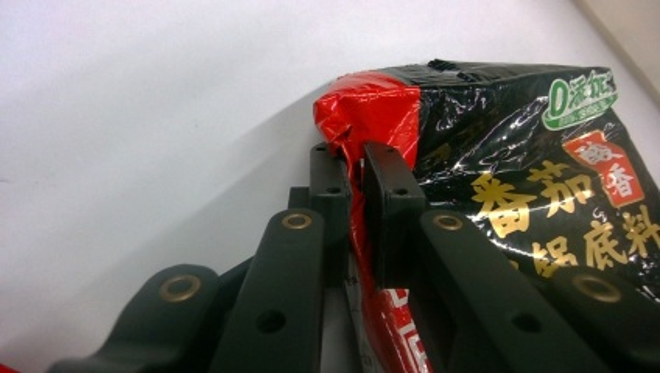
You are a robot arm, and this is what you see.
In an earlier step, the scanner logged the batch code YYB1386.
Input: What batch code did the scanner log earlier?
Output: The scanner logged batch code YYB1386.
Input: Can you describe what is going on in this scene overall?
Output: A dark two-fingered gripper is closed around the edge of a shiny, mostly black packet with red parts and gold Chinese lettering. The packet rests on a plain white surface.
Input: Give the depth of the black-and-red packet located at (505, 148) relative to the camera. Answer in centimetres.
Output: 10.7
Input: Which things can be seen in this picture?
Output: A black and red packet, a dark gripper and a white surface are in view.
Input: What is the depth value of pixel (361, 306)? Answer in centimetres.
Output: 8.6
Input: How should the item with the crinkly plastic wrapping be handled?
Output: Grip gently to avoid tearing it.
Input: which is deeper pixel (589, 185) or pixel (389, 232)
Output: pixel (589, 185)
